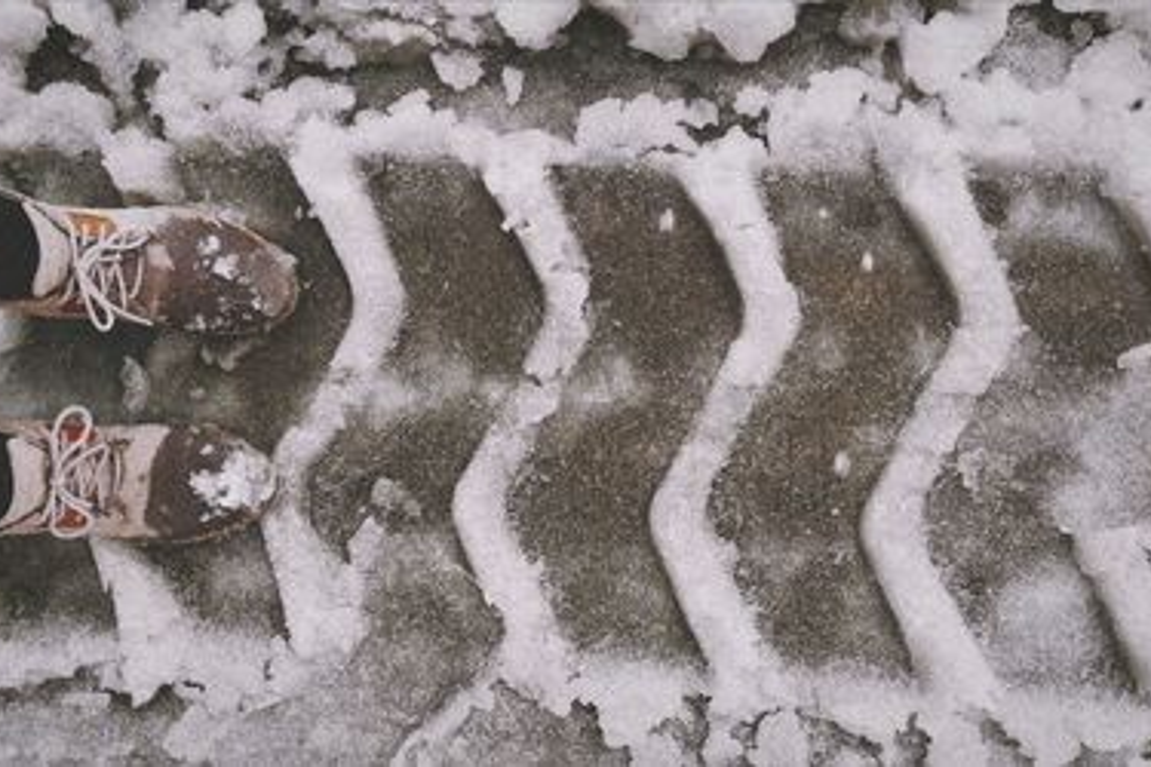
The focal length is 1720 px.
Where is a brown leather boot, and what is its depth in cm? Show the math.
Pixel: (133, 480)
Opposite edges: (13, 474), (274, 486)
Size in pixels = √((274 - 13)² + (486 - 474)²) = 261 px
Physical size ≈ 22.4 cm
Depth = focal length × physical size / size in pixels = 1720 × 22.4 / 261 = 147.6 cm
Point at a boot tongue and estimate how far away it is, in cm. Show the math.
Pixel: (26, 480)
Opposite edges: (19, 520), (26, 440)
Size in pixels = √((26 - 19)² + (520 - 440)²) = 80 px
Physical size ≈ 6.6 cm
Depth = focal length × physical size / size in pixels = 1720 × 6.6 / 80 = 141.9 cm
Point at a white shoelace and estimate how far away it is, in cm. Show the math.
Pixel: (78, 474)
Opposite edges: (72, 535), (84, 409)
Size in pixels = √((84 - 72)² + (535 - 409)²) = 127 px
Physical size ≈ 10.7 cm
Depth = focal length × physical size / size in pixels = 1720 × 10.7 / 127 = 144.9 cm
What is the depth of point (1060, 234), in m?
1.498
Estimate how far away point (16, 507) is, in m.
1.407
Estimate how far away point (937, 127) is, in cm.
149.7
